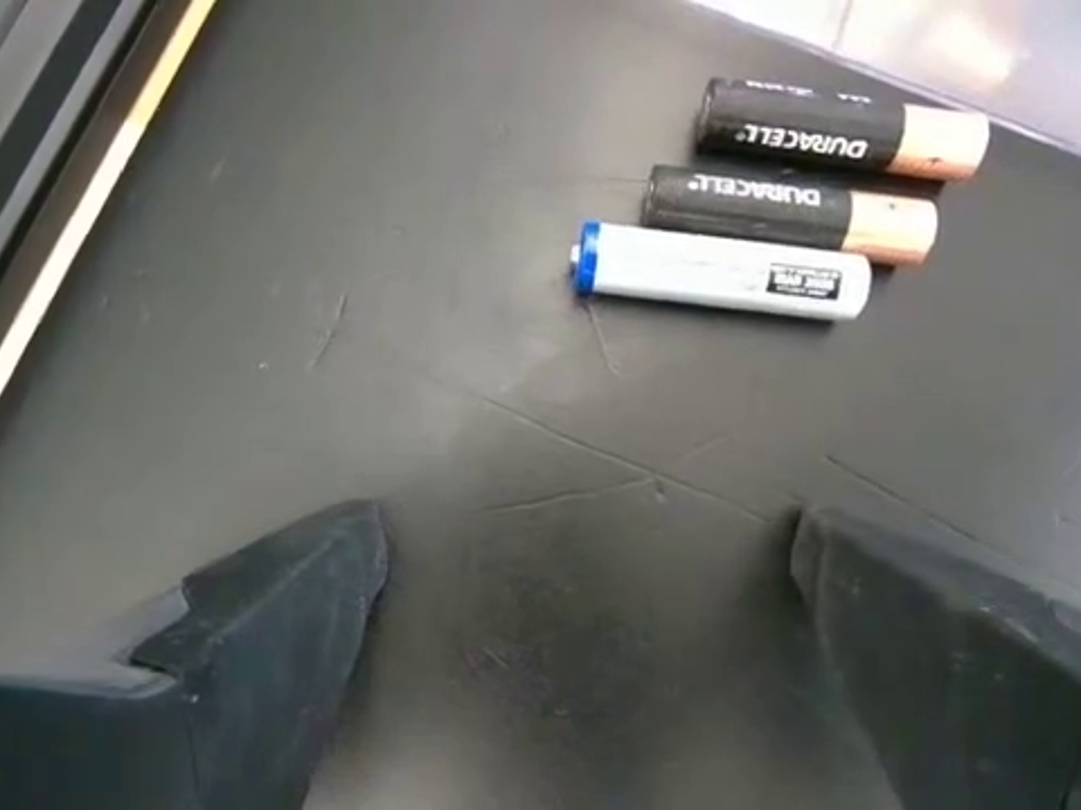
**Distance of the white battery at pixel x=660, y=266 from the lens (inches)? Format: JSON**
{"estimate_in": 4.0}

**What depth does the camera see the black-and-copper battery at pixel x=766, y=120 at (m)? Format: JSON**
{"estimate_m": 0.108}

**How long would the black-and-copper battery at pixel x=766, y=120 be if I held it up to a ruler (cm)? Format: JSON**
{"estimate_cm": 4.3}

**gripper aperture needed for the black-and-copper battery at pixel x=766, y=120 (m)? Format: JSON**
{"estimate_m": 0.011}

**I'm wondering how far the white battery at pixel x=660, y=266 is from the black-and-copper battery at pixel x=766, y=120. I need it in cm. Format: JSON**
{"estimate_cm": 2.9}

